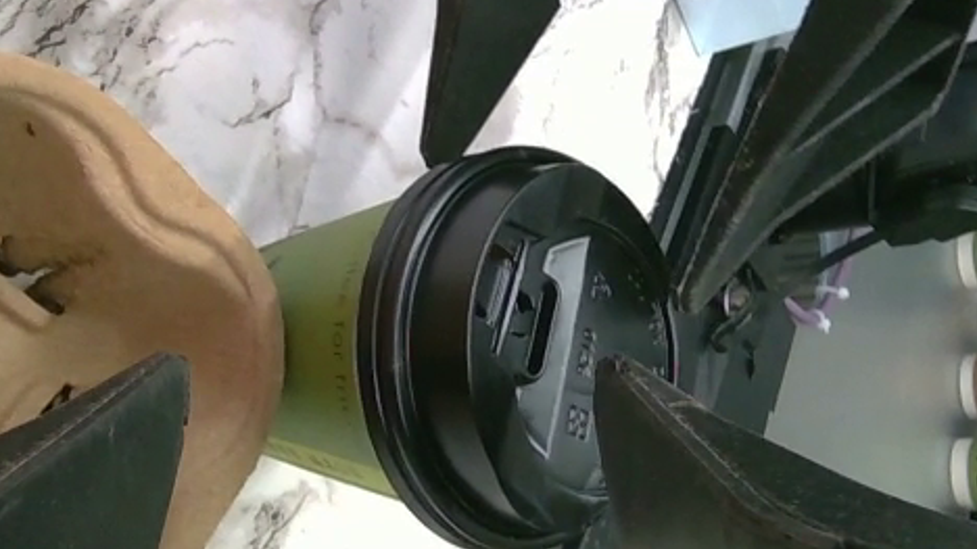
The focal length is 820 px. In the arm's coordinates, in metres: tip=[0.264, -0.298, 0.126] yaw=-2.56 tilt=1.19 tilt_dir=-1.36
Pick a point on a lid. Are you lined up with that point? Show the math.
Lid: at (525, 345)
Spot straight below the gripper: (363, 375)
Error right in the image ≈ 0.027 m
Error up in the image ≈ 0.007 m
Image right, in the arm's axes = (cos(yaw), sin(yaw)) = (cos(-2.56), sin(-2.56)) = (-0.836, -0.549)
Image up, in the arm's axes = (-sin(yaw), cos(yaw)) = (0.549, -0.836)
Move = error right × image right + error up × image up = 0.027 × (-0.836, -0.549) + 0.007 × (0.549, -0.836) = (-0.019, -0.021) m
New position = tip + move = (0.264, -0.298) + (-0.019, -0.021) = (0.245, -0.319) m
Distance to move = √((-0.019)² + (-0.021)²) = 0.028 m
Lined up (within 0.02 m)? 0.028 ≥ 0.02, so no
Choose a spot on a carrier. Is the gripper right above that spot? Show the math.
Carrier: at (3, 241)
Spot straight below the gripper: (363, 375)
Error right in the image ≈ -0.047 m
Error up in the image ≈ 0.031 m
Image right, in the arm's axes = (cos(yaw), sin(yaw)) = (cos(-2.56), sin(-2.56)) = (-0.836, -0.549)
Image up, in the arm's axes = (-sin(yaw), cos(yaw)) = (0.549, -0.836)
Move = error right × image right + error up × image up = -0.047 × (-0.836, -0.549) + 0.031 × (0.549, -0.836) = (0.056, 0.000) m
New position = tip + move = (0.264, -0.298) + (0.056, 0.000) = (0.320, -0.298) m
Distance to move = √(0.056² + 0.000²) = 0.056 m
Lined up (within 0.02 m)? 0.056 ≥ 0.02, so no
